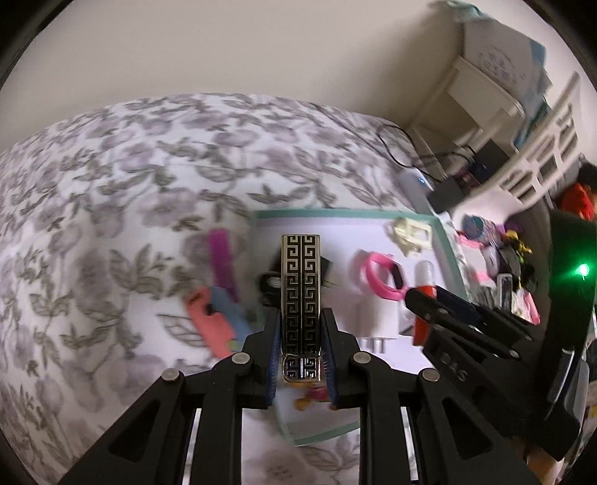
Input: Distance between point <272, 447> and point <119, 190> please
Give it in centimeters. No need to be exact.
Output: 35 centimeters
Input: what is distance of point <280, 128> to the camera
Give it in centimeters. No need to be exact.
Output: 34 centimeters
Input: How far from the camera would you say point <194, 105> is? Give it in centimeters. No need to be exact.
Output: 32 centimeters
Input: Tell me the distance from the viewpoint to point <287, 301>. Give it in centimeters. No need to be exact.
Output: 12 centimeters
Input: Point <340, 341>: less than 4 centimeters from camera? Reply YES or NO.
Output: NO
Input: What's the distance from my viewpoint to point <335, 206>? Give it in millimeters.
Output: 300 millimeters
